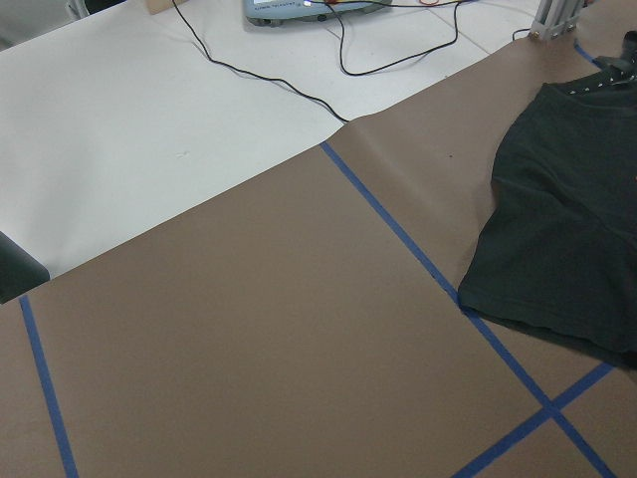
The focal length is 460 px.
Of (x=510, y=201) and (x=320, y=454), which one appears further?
(x=510, y=201)

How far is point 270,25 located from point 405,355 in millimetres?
739

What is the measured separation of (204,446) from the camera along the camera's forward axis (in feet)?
1.409

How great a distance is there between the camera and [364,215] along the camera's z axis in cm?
54.8

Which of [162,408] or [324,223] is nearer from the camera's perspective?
[162,408]

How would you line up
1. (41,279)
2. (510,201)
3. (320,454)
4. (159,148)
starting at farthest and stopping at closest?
(159,148) > (41,279) > (510,201) > (320,454)

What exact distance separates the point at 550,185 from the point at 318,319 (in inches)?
12.50

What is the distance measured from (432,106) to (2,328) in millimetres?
589

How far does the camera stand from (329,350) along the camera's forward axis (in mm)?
468

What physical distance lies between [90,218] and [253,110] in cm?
32.0

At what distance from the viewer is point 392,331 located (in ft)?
1.553

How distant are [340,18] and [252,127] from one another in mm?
328

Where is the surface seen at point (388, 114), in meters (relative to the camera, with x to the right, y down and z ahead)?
(0.095, -0.173, 0.630)

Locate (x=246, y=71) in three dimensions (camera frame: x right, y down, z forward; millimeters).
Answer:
(-135, -316, 860)

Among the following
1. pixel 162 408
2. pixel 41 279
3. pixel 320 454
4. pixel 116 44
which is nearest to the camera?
pixel 320 454

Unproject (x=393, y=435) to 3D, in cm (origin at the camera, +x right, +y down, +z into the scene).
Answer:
(6.8, 17.7, 42.2)

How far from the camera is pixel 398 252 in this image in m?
0.520

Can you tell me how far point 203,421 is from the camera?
0.441 meters

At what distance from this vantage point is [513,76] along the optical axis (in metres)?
0.653

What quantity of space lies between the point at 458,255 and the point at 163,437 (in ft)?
1.161

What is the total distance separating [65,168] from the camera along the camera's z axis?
762mm

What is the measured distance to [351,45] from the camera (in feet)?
2.873

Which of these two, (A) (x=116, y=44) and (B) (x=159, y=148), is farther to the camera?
(A) (x=116, y=44)
